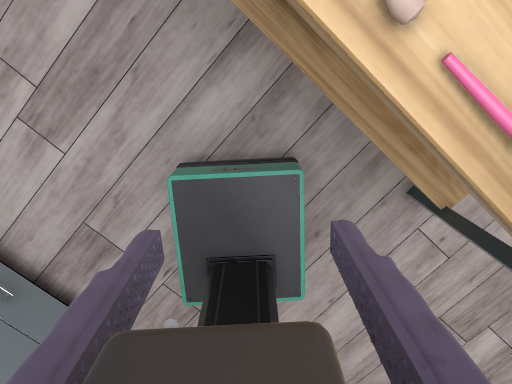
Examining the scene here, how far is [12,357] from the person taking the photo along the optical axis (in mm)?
1006

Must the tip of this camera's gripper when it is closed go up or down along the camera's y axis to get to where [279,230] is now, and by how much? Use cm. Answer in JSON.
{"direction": "down", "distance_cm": 9.2}

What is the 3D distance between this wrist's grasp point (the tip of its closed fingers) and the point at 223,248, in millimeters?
899

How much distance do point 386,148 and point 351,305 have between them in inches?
28.39

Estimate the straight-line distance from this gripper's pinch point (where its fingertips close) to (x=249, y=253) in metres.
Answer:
0.90

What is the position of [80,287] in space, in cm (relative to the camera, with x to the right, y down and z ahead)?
(-69.5, 37.8, 136.1)

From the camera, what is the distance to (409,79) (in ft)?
0.97

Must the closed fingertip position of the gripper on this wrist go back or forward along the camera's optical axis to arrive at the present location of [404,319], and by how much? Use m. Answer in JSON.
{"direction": "back", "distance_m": 0.073}

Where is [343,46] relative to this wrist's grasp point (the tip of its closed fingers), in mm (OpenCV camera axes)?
(78, -146, 122)

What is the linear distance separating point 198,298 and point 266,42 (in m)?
0.85

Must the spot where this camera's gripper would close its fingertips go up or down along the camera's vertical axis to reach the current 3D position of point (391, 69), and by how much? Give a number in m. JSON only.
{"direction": "up", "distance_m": 0.128}

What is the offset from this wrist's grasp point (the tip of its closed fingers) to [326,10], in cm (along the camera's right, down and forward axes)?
(6.2, -17.1, 11.2)

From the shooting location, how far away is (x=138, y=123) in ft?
3.84

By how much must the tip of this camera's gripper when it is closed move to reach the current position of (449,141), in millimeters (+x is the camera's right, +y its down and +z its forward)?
(181, -70, 146)

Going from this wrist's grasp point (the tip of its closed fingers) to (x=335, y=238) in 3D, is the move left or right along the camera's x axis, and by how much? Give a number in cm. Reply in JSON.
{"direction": "right", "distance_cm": 4.1}

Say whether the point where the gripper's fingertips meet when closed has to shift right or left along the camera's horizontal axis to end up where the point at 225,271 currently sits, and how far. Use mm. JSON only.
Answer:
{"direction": "left", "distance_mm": 84}

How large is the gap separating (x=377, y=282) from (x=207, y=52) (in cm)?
111.9

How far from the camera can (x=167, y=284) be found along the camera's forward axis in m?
1.36

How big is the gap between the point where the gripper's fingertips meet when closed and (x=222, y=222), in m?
0.86

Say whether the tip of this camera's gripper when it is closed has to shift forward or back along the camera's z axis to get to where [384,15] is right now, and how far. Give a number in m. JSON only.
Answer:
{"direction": "forward", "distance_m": 0.114}
